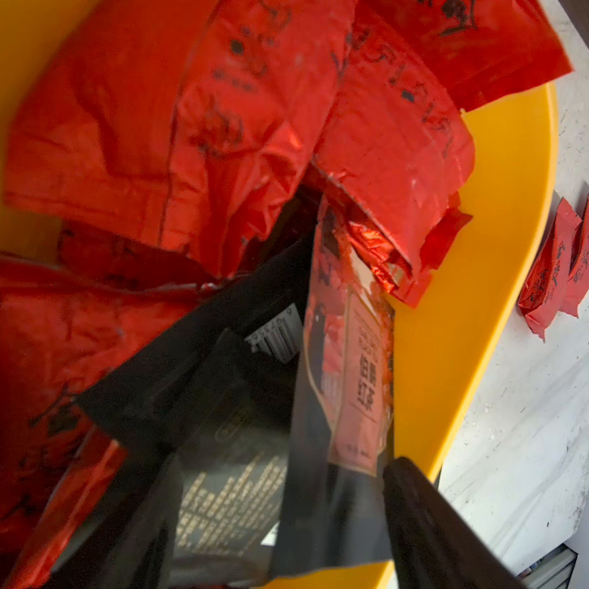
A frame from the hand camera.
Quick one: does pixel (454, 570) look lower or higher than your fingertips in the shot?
lower
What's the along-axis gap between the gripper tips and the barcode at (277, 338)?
1.2 cm
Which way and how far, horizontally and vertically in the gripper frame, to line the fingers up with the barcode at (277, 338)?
left by 0.3 cm, up by 3.6 cm
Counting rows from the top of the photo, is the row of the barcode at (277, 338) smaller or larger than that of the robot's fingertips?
smaller
